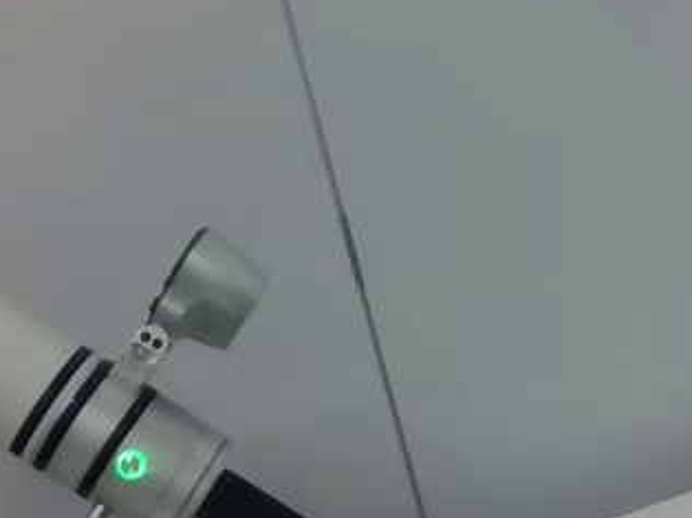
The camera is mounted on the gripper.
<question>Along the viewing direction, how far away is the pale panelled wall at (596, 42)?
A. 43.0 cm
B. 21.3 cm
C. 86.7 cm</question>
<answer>C.</answer>
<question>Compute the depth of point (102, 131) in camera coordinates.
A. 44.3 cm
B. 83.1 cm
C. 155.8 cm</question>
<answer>B.</answer>
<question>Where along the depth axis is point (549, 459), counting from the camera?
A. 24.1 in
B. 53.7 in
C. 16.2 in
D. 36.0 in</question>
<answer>D.</answer>
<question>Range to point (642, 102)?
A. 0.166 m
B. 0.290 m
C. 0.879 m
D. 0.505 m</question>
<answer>C.</answer>
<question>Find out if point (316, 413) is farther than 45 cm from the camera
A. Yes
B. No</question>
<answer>A.</answer>
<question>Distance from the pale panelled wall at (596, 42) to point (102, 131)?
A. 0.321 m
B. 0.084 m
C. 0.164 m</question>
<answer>A.</answer>
